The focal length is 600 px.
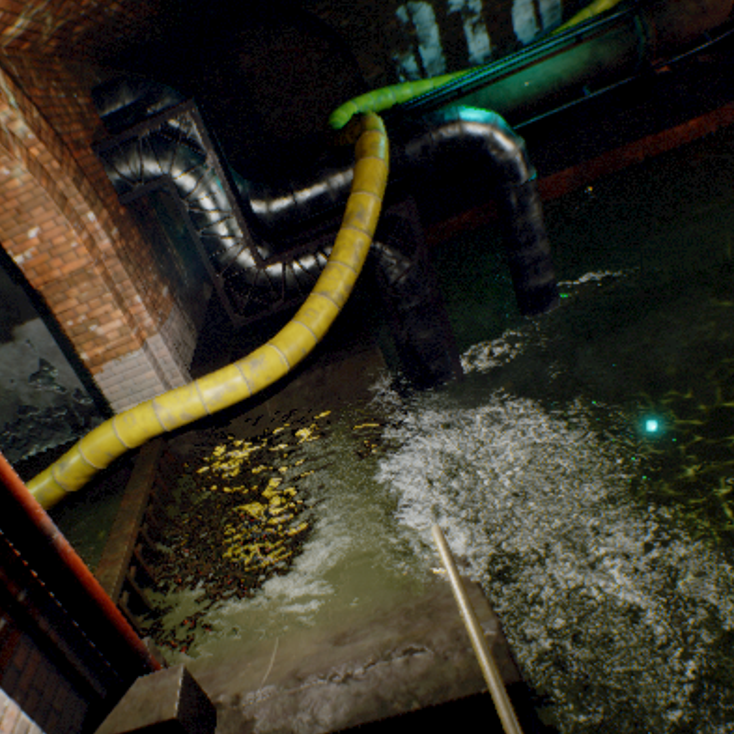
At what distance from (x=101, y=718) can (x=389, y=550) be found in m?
2.38

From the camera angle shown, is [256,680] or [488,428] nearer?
[256,680]

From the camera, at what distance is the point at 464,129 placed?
28.4 ft

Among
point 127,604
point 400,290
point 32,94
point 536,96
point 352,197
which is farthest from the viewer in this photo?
point 536,96

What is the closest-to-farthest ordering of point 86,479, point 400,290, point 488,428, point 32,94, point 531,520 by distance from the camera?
1. point 32,94
2. point 86,479
3. point 400,290
4. point 531,520
5. point 488,428

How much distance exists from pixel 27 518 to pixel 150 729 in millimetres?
1288

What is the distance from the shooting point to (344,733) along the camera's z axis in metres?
3.02

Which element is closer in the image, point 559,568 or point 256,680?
point 256,680

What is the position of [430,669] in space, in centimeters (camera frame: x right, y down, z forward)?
(34, 166, 320)

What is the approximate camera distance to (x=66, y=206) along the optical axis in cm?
559

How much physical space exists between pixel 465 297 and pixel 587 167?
12.3ft

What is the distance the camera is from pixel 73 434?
23.7ft

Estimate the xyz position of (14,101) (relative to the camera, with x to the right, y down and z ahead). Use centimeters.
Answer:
(-302, -225, 496)

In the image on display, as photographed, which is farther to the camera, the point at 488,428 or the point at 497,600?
the point at 488,428

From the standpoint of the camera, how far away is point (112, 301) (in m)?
5.98

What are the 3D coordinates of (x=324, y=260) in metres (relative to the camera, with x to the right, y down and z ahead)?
(-0.61, -1.36, 8.00)

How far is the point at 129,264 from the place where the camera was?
6.41 m

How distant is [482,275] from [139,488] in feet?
37.8

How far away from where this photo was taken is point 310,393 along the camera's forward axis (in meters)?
7.02

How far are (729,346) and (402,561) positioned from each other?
12.6m

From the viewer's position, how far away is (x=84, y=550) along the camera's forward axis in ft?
20.3

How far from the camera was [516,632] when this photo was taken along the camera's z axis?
29.2ft

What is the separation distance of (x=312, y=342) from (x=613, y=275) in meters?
11.3
